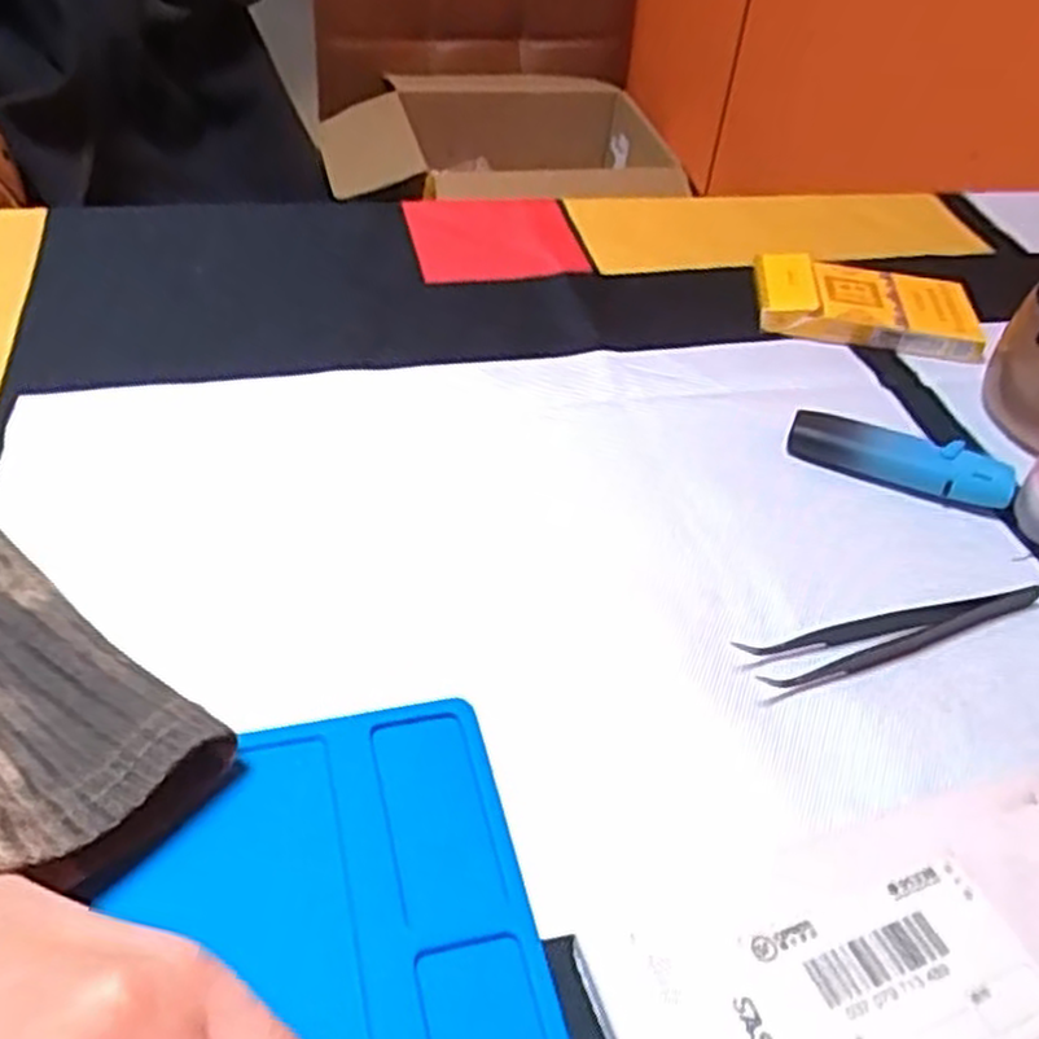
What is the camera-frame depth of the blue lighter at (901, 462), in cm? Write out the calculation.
Opposite edges: (788, 431), (1017, 491)
Actual size parallel to the image plane ≈ 9.1 cm
Size in the image = √((1017 − 788)² + (491 − 431)²) = 237 px
Focal length ≈ 970 px
Depth = focal length × actual size / size in the image = 970 × 9.1 / 237 = 37.2 cm
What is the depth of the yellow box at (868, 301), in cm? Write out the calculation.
Opposite edges: (755, 290), (981, 324)
Actual size parallel to the image plane ≈ 10.7 cm
Size in the image = √((981 − 755)² + (324 − 290)²) = 229 px
Depth = focal length × actual size / size in the image = 970 × 10.7 / 229 = 45.3 cm
